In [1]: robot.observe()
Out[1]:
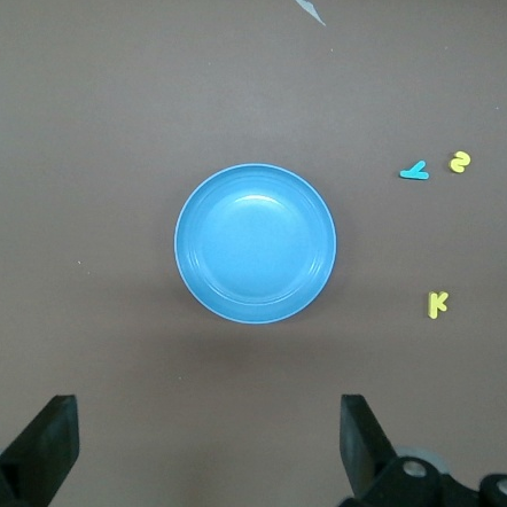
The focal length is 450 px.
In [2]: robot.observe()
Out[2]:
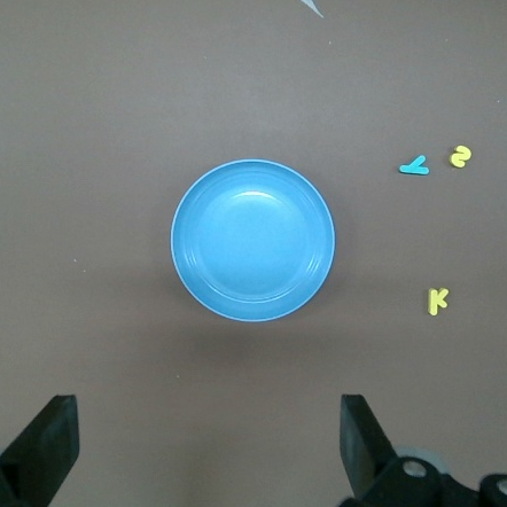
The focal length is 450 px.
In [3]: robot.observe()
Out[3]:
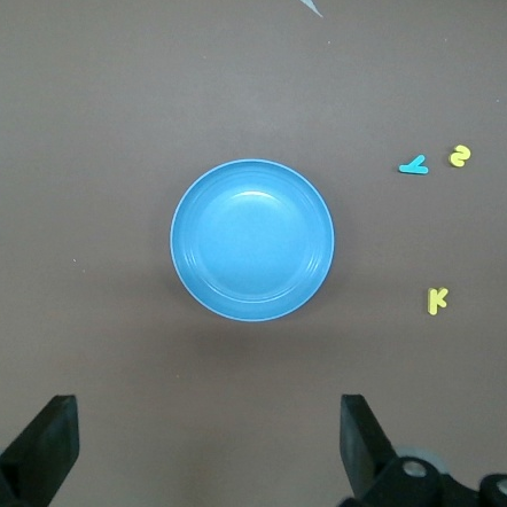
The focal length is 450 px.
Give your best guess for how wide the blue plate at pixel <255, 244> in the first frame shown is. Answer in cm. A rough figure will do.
About 20 cm
